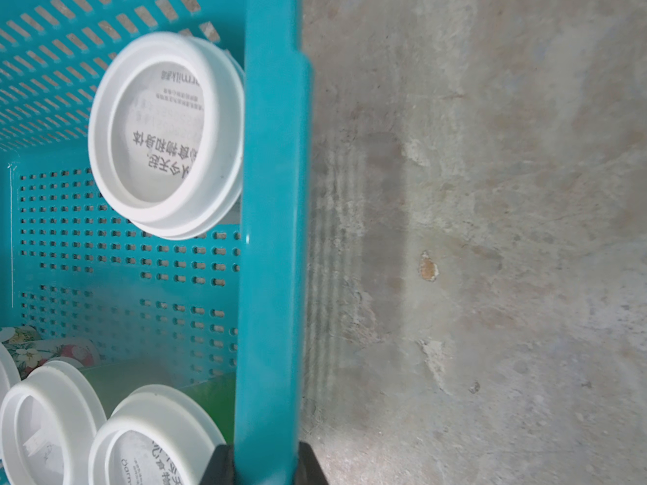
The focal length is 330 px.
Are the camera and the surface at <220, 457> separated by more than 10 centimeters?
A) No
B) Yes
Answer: A
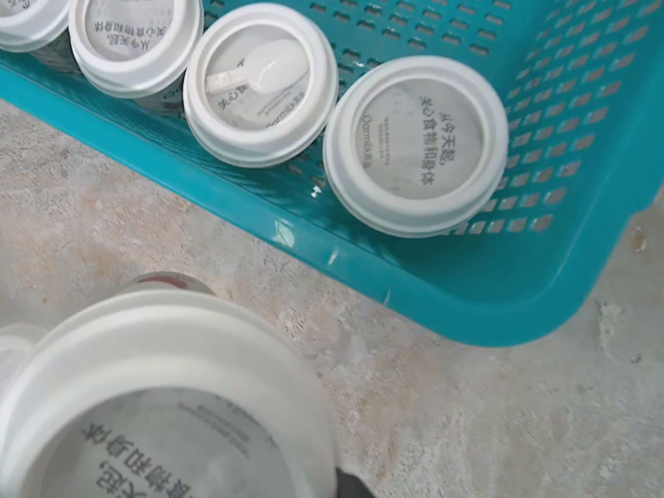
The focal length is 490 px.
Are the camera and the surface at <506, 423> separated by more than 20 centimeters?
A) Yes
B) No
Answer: A
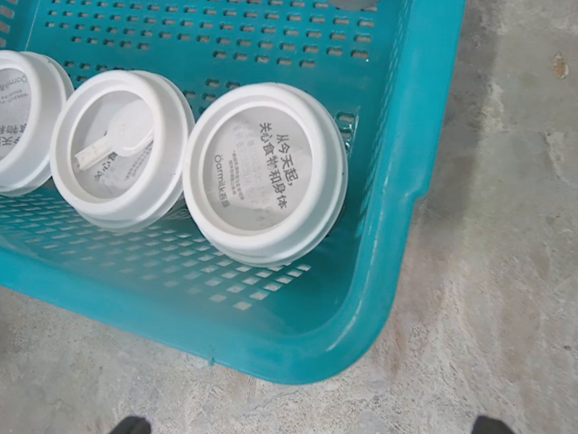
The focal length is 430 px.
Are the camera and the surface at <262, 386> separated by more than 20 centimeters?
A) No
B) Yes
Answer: B
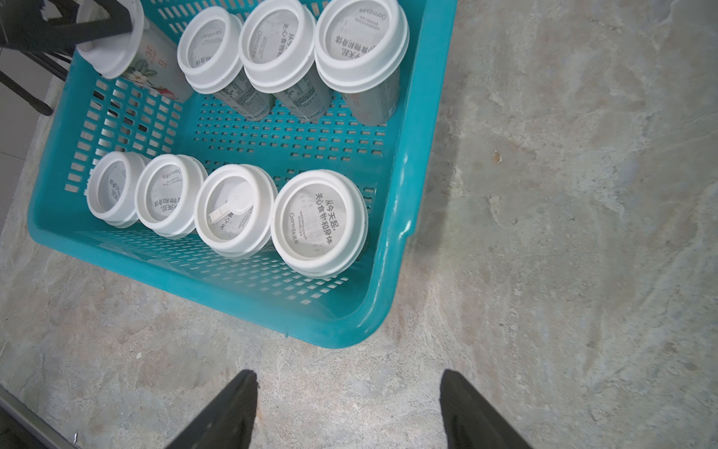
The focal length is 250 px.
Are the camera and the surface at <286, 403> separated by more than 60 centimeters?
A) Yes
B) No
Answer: B
